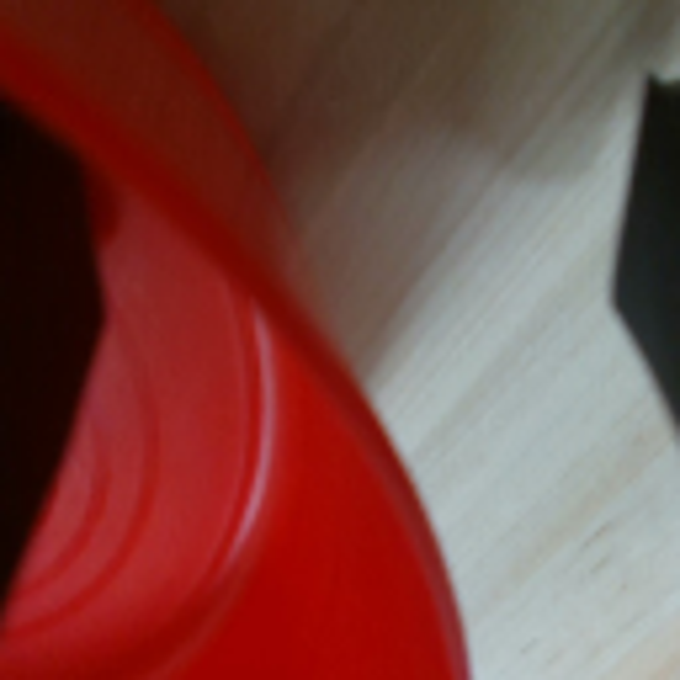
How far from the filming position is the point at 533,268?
98 mm

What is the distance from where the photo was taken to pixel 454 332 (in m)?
0.10

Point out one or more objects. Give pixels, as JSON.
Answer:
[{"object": "desk", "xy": [507, 294]}]

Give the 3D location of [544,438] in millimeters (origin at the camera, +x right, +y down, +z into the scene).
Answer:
(35, 13, 112)

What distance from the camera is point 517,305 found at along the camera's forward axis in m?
0.10

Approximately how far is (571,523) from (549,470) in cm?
1.2

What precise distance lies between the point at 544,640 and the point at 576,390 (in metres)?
0.05

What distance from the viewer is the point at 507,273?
0.10m

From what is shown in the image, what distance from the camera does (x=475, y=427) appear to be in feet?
0.36

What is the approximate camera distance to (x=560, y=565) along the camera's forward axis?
0.417 feet

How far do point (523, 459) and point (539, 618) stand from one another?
3.4cm

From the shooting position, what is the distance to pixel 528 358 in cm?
10.4

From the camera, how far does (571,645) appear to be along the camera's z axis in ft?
0.45

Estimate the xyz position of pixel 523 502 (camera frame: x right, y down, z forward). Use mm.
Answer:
(33, 22, 119)
